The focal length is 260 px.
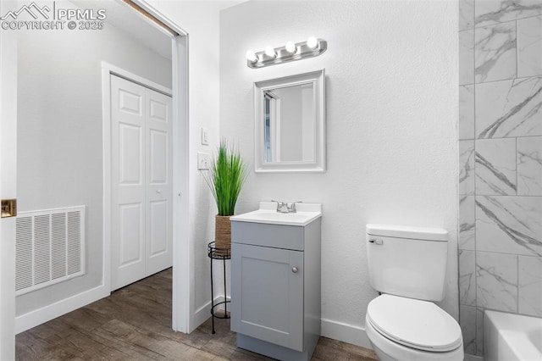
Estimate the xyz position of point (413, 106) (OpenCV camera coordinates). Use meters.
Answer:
(0.85, -0.44, 1.55)

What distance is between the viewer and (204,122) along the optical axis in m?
1.95

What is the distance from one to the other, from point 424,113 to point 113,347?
2.36m

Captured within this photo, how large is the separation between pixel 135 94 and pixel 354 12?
6.98 ft

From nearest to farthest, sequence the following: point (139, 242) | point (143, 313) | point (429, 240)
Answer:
point (429, 240) → point (143, 313) → point (139, 242)

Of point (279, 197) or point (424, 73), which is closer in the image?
point (424, 73)

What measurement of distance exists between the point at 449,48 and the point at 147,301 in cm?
284

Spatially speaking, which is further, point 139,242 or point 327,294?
point 139,242

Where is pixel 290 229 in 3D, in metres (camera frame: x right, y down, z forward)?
(0.11, 0.27, 1.43)

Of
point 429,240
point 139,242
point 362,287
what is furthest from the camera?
point 139,242

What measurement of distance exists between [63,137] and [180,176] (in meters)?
1.04

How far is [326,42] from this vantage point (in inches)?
68.6

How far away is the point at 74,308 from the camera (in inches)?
80.5

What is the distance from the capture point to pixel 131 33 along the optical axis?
2506 millimetres

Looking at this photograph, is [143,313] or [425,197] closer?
[425,197]

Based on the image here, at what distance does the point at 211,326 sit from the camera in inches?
72.9

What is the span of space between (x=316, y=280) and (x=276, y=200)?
621 millimetres

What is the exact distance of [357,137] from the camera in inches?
66.3

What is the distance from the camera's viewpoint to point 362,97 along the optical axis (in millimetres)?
1672

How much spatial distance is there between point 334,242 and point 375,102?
3.11 ft

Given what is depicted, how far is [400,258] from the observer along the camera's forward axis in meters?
1.43

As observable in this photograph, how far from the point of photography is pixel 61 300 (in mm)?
1980

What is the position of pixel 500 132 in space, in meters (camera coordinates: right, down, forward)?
(1.21, -0.25, 1.37)
